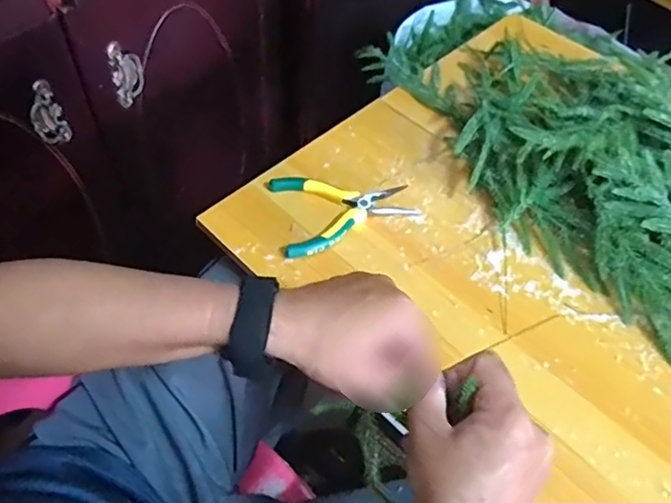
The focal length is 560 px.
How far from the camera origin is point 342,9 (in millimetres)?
847

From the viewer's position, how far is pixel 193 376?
534mm

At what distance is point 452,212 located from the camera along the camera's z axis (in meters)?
0.622

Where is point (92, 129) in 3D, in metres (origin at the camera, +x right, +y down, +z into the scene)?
(-0.318, -0.158, 0.694)

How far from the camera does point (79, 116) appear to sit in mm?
665

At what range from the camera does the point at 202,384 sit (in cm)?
54.0

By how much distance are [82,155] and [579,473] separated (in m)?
0.656

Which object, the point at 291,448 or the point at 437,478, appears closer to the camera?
the point at 437,478

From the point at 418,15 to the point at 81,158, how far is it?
0.616 m

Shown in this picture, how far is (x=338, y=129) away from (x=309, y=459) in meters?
0.518

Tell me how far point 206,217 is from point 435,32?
546 millimetres

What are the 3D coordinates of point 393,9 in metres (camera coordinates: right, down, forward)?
(0.091, -0.403, 0.936)

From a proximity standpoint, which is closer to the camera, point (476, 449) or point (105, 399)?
point (476, 449)

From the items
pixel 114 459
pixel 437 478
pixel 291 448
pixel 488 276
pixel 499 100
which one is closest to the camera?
pixel 437 478

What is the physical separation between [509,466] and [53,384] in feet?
1.422

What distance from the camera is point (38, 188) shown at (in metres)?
0.651

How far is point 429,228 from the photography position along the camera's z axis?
0.606 meters

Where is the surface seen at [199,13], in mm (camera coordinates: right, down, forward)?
(-179, -309, 705)

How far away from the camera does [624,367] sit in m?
0.529

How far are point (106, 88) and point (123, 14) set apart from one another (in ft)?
0.310

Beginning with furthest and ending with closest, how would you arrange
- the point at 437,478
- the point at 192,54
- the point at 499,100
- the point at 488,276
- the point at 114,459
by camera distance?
1. the point at 192,54
2. the point at 499,100
3. the point at 488,276
4. the point at 114,459
5. the point at 437,478

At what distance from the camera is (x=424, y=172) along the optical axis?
0.652m

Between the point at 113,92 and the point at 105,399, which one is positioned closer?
the point at 105,399
